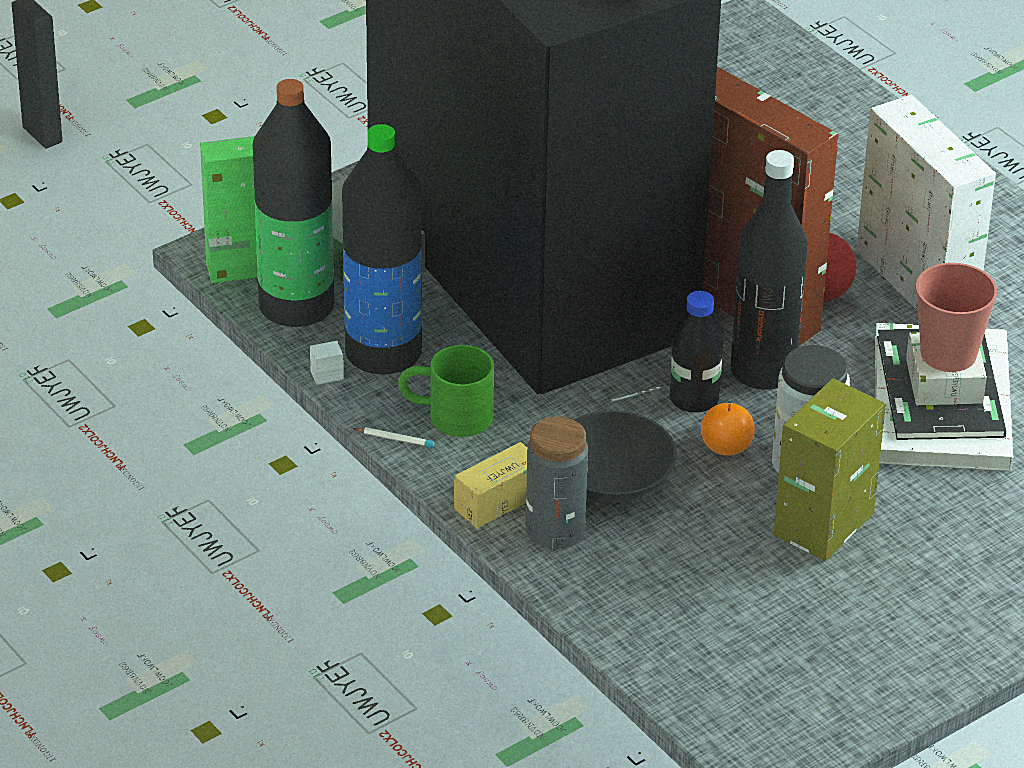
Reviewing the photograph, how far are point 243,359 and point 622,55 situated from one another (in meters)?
1.63

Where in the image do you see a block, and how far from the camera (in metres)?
(326,362), 4.157 metres

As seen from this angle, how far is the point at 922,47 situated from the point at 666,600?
7.650 feet

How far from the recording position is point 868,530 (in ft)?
13.14

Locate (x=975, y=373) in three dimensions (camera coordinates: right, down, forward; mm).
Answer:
(516, -12, 4096)

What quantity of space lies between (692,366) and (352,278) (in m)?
0.39

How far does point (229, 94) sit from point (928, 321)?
2.12 m

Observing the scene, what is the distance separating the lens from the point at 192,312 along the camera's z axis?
5.51 m

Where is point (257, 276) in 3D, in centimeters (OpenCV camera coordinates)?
(-29.9, -12.6, 431.6)

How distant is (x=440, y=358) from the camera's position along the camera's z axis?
13.482 feet

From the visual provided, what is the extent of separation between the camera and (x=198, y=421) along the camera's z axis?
5.33 meters

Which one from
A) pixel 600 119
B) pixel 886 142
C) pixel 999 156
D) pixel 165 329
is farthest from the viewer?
pixel 999 156

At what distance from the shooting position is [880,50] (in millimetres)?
6045

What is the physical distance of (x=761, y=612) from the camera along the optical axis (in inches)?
153.79

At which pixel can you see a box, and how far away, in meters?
(920, 196), 4.198 meters

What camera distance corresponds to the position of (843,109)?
4586mm

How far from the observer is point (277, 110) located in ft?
13.43

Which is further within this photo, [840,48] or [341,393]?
[840,48]

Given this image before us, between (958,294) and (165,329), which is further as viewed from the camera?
(165,329)
